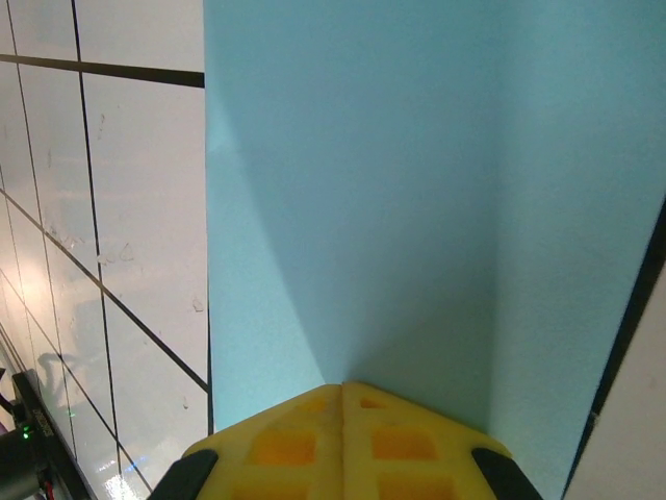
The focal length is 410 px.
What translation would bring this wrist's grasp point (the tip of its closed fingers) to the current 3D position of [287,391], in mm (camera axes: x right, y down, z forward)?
(-14, 2, 18)

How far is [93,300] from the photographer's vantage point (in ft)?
0.712

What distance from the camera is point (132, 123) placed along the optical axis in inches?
5.67

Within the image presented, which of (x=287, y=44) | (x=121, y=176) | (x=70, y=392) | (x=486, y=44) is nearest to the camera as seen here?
(x=486, y=44)

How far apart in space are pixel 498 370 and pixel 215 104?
0.092 m

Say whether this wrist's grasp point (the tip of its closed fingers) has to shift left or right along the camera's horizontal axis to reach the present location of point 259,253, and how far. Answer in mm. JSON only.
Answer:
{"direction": "left", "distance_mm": 21}

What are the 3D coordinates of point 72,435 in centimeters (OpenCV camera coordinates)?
(-21.3, 14.8, 33.2)

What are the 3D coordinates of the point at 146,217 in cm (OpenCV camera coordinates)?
(-6.9, -1.4, 15.1)

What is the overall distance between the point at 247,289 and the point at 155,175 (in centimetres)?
5.8

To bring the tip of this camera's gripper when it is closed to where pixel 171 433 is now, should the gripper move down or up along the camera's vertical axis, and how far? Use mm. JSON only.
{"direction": "down", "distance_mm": 43}

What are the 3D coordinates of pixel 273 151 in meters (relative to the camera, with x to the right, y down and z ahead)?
(-0.014, -0.024, 0.096)

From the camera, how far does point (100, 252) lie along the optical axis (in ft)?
0.637

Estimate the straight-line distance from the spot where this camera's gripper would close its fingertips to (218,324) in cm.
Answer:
5.4

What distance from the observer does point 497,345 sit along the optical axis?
6.8 centimetres

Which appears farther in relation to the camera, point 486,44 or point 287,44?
point 287,44

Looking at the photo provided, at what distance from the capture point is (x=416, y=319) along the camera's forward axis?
7.8cm

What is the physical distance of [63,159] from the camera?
20.5 centimetres

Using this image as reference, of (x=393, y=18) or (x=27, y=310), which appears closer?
(x=393, y=18)

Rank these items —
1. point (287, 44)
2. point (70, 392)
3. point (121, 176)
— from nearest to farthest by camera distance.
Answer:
point (287, 44), point (121, 176), point (70, 392)

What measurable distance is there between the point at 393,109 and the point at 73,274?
230 mm

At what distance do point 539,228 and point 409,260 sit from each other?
0.077 feet

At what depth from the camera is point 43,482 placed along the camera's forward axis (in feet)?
1.199

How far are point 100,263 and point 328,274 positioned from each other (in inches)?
6.04

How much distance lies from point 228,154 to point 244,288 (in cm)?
3.7

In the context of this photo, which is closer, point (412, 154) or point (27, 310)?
point (412, 154)

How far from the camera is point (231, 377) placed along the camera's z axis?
130 mm

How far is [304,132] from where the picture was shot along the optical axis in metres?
0.088
